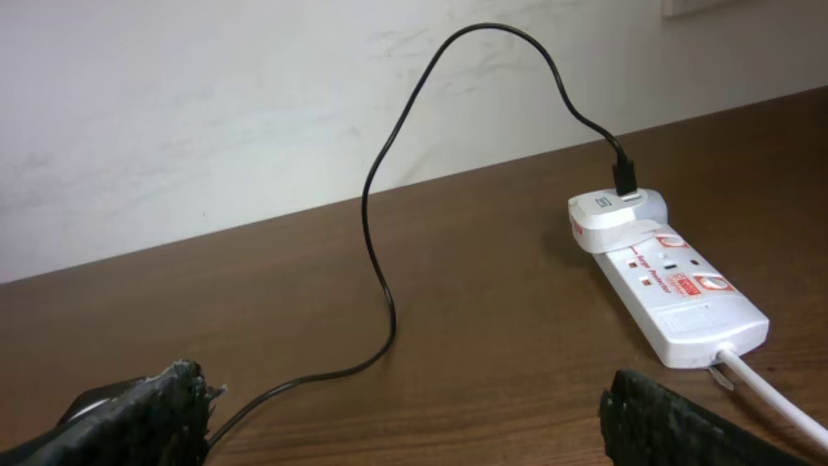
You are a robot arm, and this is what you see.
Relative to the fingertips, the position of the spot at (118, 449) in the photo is lower.
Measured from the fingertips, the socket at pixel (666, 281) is 26.9 cm away.
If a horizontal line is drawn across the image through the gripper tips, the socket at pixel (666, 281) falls above it.
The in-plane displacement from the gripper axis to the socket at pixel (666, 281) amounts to 18.0 cm right and 8.3 cm down.
